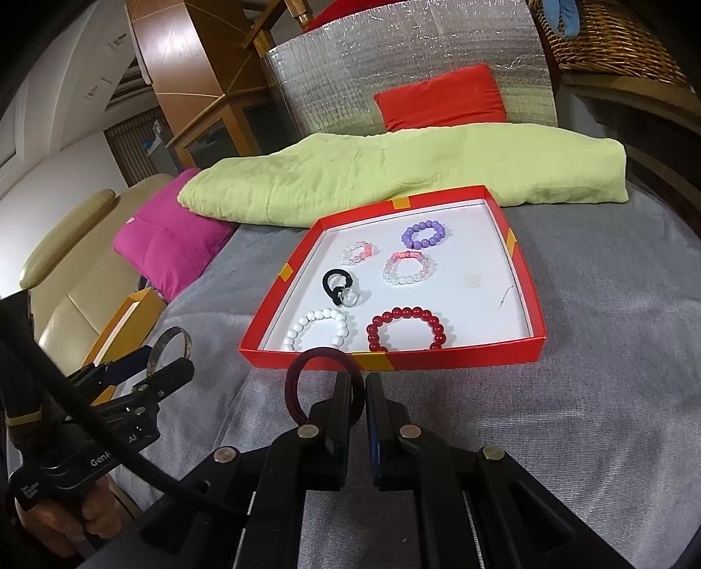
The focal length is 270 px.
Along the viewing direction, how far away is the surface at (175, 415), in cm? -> 24.8 cm.
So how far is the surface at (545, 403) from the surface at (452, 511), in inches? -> 5.6 in.
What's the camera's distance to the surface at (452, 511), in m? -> 0.046 m.
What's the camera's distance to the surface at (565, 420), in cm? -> 12.5 cm.
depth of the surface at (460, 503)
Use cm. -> 4.8 cm.
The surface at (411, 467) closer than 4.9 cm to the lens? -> Nope.
